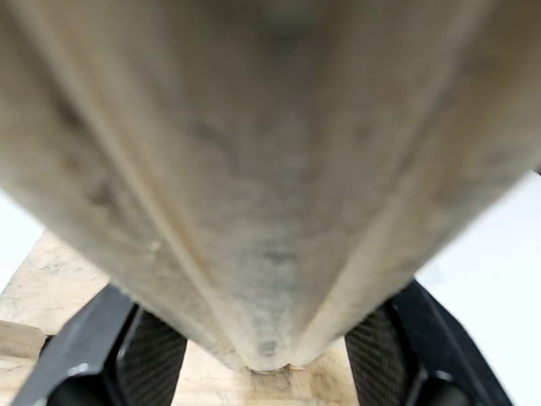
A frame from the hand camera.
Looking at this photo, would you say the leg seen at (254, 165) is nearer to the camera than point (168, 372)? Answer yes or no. yes
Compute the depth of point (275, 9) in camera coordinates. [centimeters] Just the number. 2.9
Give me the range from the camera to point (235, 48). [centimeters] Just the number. 3.1
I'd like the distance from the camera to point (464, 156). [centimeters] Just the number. 3.7
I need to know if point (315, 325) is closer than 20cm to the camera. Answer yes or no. yes
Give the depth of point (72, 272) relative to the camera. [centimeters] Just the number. 16.7
